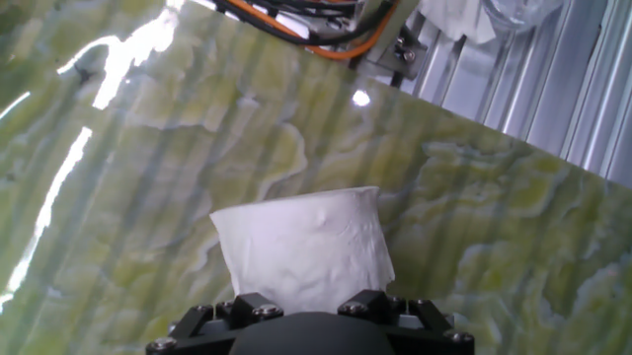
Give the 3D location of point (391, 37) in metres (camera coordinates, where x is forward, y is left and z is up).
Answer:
(0.328, -0.053, 0.100)

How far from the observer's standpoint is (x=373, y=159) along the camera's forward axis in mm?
374

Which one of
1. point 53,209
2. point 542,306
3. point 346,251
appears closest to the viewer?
point 346,251

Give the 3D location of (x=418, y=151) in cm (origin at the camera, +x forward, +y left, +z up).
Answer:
(37.8, -8.4, 1.9)

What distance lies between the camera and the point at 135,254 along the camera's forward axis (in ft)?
1.15

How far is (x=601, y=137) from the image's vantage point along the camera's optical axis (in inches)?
15.62

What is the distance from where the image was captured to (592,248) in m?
0.38

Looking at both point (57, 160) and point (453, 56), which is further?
point (453, 56)

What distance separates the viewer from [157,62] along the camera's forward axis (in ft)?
1.20

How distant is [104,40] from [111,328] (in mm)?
227

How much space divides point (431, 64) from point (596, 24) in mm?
162

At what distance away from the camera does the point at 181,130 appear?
362mm

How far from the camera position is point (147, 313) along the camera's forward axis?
1.137 ft

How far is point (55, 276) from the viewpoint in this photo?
34.3 centimetres

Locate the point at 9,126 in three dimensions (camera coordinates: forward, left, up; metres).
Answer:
(0.349, 0.241, 0.037)

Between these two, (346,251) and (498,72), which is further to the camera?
(498,72)

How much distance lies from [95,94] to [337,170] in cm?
20.3

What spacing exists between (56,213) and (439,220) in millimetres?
306

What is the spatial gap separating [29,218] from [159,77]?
148 mm

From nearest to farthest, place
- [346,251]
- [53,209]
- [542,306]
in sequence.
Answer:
[346,251], [53,209], [542,306]

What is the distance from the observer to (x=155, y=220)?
354mm

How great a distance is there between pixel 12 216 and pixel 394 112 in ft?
1.03

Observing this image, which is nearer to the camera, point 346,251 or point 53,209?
point 346,251
